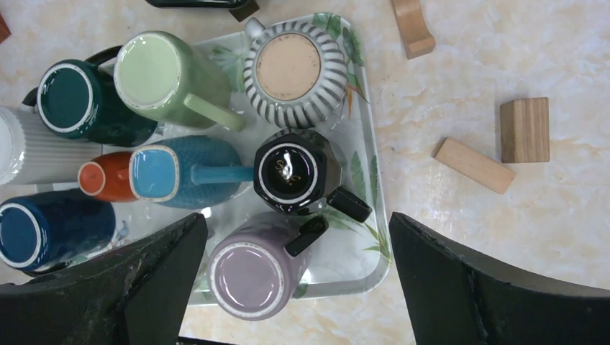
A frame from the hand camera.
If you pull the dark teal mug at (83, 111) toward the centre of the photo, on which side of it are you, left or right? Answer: right
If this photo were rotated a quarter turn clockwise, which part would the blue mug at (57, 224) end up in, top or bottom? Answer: top
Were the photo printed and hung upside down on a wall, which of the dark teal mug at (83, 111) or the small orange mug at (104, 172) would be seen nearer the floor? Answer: the dark teal mug
